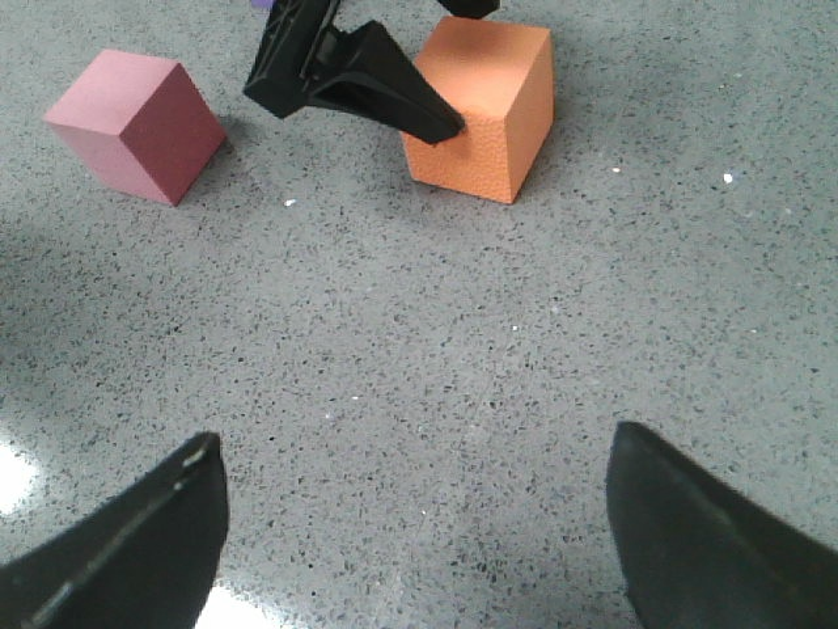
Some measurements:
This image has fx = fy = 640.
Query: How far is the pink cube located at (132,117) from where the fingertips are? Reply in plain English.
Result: About 303 millimeters from the pink cube located at (132,117).
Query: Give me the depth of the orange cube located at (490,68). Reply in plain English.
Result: It's about 308 millimeters away.
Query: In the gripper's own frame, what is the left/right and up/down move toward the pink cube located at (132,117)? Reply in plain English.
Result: To line the gripper up with the pink cube located at (132,117) in its own frame, it should move 154 millimeters left and 40 millimeters up.
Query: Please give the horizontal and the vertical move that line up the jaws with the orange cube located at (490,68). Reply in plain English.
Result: 31 millimeters right and 65 millimeters up, roughly.
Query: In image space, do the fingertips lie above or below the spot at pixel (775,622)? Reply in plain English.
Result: In the picture, the fingertips are above the spot at pixel (775,622).
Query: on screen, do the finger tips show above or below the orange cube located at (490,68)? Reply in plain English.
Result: In the photo, the finger tips are below the orange cube located at (490,68).
